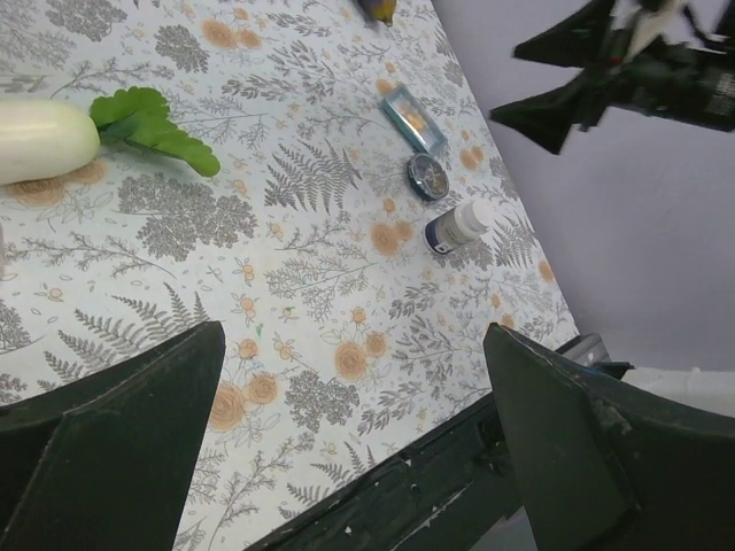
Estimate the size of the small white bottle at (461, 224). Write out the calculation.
True span ≈ 9.5 cm
Opposite edges: (426, 243), (491, 210)
Span in pixels = √((491 - 426)² + (243 - 210)²) = 73 px
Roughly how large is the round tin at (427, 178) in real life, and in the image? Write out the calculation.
True span ≈ 7.1 cm
Opposite edges: (413, 157), (441, 198)
Span in pixels = √((441 - 413)² + (198 - 157)²) = 50 px
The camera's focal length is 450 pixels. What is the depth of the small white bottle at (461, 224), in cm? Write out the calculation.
Distance from the camera = focal length × true span / span in pixels = 450 × 9.5 / 73 = 58.6 cm
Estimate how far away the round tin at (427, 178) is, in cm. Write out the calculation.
Distance from the camera = focal length × true span / span in pixels = 450 × 7.1 / 50 = 63.9 cm
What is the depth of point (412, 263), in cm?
59.2
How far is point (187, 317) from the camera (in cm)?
39.8
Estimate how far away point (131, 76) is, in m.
0.443
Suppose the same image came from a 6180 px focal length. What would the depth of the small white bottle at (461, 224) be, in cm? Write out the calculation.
Distance from the camera = focal length × true span / span in pixels = 6180 × 9.5 / 73 = 804.2 cm
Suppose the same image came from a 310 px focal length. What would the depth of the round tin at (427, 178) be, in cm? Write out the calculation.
Distance from the camera = focal length × true span / span in pixels = 310 × 7.1 / 50 = 44.0 cm
